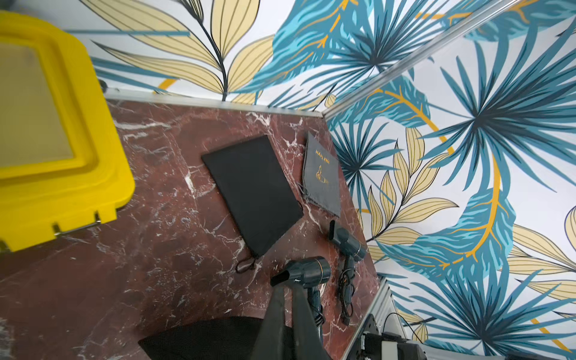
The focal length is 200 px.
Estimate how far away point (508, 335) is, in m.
0.663
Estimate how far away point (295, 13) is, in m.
0.372
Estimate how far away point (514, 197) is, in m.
0.599
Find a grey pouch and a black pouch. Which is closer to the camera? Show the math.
Grey pouch: pixel (321, 184), depth: about 72.8 cm
Black pouch: pixel (244, 169), depth: about 50.1 cm
Comparison: 50.1 < 72.8
Closer: black pouch
